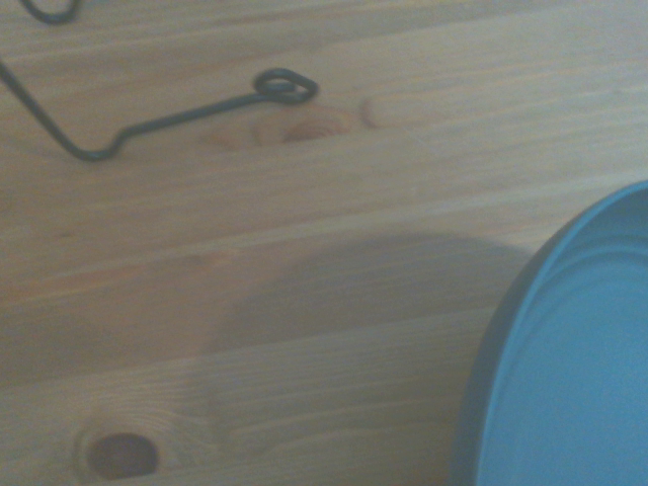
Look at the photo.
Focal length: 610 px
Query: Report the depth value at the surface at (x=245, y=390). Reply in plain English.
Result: Roughly 27.9 cm from the viewpoint.
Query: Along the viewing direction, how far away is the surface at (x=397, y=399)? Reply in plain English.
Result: Roughly 27.8 cm.
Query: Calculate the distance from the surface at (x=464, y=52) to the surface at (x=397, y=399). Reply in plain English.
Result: I'd say 17.9 cm.
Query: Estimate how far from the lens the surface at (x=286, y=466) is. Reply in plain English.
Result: Its depth is about 27.1 cm.
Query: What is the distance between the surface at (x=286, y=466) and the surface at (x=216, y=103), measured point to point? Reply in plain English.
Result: Best guess: 17.8 cm.
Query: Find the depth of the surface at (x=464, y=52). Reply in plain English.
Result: About 32.0 cm.
